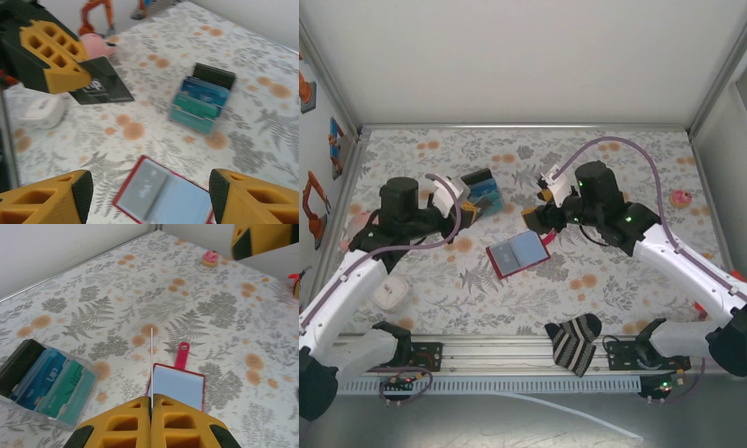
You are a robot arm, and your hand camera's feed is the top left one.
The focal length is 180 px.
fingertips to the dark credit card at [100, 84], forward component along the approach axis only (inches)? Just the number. 4.2
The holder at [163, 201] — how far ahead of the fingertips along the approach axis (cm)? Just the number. 14.5
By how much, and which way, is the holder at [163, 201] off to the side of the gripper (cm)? 2.3 to the right
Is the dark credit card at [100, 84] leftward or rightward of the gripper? left
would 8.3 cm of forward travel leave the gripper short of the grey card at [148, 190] yep
